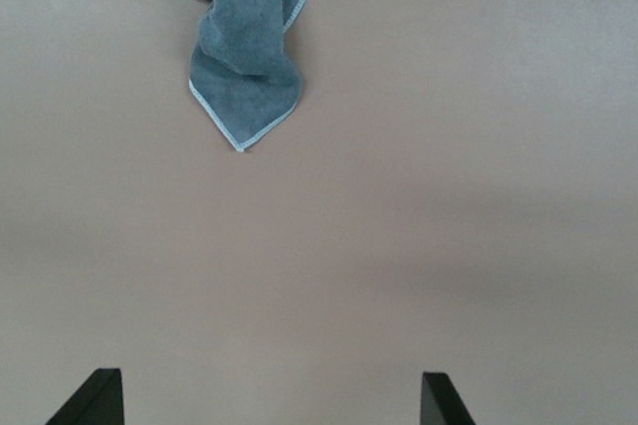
1. Up or down, in the image from the gripper's camera, to point the fingers at the towel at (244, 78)?
up
2. How far forward, along the gripper's axis, is the towel from the tips of the jaws, in centimetres?
40.0
3. Looking at the image, how far left or right of the fingertips is the towel, in centimetres? Count left as positive.
5.6
